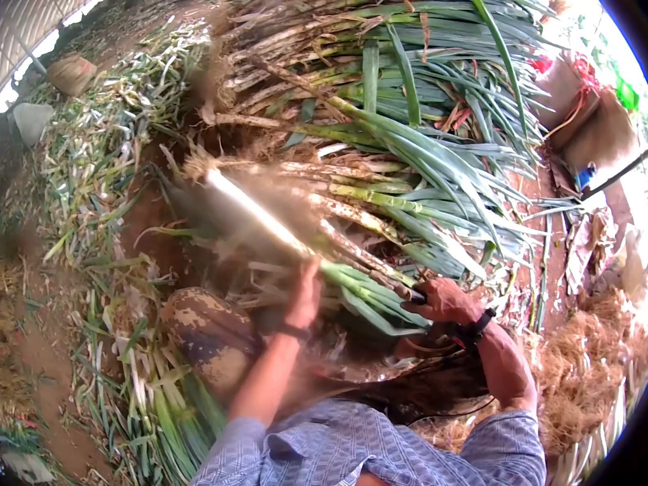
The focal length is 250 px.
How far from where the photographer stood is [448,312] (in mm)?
384

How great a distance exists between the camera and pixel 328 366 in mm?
753

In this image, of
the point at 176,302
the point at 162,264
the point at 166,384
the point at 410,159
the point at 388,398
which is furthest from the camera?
the point at 162,264

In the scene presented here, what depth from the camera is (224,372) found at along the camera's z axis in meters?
0.379

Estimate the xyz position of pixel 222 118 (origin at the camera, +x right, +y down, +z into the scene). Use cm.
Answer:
(-25.1, -31.4, 53.2)

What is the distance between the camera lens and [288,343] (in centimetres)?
43.1

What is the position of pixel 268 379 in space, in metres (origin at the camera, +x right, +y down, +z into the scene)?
(-0.089, 0.237, 0.374)

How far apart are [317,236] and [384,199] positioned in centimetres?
16.7

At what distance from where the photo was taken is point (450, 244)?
515 mm

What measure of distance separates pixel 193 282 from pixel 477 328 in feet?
2.978

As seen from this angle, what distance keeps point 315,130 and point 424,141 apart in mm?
246

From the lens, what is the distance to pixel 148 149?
3.155 ft

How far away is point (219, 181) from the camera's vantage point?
15.86 inches

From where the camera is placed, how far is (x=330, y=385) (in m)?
0.468

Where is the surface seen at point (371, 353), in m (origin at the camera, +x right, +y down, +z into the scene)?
(0.177, 0.394, 0.816)

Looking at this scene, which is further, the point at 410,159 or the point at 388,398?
the point at 410,159

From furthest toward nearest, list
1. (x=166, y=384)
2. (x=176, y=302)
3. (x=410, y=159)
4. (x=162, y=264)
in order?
(x=162, y=264) > (x=166, y=384) > (x=410, y=159) > (x=176, y=302)

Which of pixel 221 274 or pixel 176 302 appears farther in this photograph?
pixel 221 274

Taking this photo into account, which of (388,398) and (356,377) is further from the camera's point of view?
(356,377)

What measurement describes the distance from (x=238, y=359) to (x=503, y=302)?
1.009m

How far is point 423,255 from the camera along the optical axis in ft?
1.901

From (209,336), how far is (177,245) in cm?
62.7

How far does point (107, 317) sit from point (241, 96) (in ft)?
3.102
